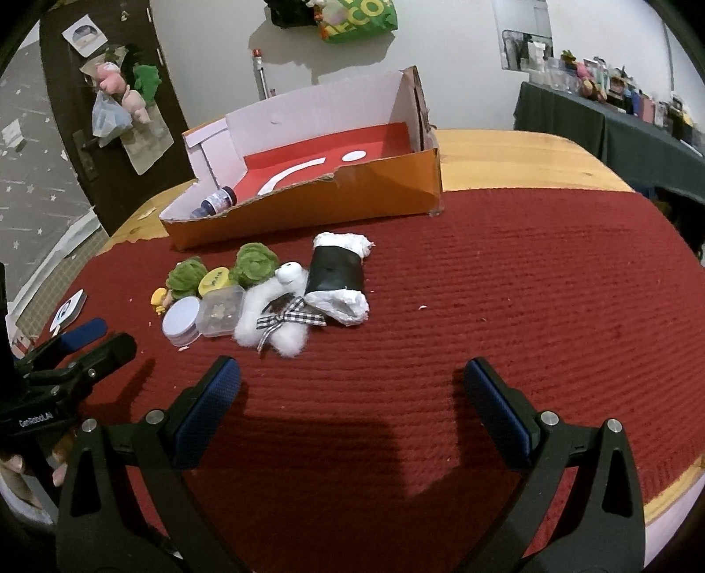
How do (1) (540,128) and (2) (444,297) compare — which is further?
(1) (540,128)

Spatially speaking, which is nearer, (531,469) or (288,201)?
(531,469)

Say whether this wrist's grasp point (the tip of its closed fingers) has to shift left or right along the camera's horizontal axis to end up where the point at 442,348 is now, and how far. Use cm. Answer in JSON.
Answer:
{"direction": "right", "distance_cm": 4.4}

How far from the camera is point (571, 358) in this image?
0.330 feet

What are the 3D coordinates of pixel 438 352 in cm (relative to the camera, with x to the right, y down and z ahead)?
(4.3, 3.3, 12.4)

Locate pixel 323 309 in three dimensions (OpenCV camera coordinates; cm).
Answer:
(-1.3, 1.3, 14.1)

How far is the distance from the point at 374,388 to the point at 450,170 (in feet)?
0.799

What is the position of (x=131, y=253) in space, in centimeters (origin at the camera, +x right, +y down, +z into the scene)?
(-32.9, -4.6, 31.1)

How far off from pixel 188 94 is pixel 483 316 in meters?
1.693

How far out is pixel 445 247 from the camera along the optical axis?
0.174 metres

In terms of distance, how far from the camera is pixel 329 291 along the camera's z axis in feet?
0.460

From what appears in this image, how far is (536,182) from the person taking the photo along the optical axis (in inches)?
8.59

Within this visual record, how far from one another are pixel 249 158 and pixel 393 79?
244 millimetres

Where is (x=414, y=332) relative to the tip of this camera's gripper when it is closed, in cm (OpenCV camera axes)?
(3.2, -1.2, 0.5)

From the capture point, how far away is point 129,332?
0.607 feet

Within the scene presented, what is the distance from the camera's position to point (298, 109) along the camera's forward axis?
31.9 centimetres

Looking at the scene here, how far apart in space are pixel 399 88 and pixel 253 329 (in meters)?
0.331

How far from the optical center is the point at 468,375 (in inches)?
4.02

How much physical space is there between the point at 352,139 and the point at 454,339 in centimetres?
31.8

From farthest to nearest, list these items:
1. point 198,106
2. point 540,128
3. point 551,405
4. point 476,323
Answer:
1. point 198,106
2. point 540,128
3. point 476,323
4. point 551,405

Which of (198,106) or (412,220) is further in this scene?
(198,106)

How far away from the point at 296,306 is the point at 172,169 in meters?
1.499

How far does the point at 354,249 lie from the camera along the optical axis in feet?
0.546

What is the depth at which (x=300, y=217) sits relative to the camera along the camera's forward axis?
214 mm

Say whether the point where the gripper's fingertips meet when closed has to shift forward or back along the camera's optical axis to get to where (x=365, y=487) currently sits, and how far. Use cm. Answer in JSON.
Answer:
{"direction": "back", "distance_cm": 4.2}

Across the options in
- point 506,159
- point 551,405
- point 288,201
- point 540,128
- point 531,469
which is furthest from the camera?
point 540,128

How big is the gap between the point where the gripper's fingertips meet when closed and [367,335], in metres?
0.017
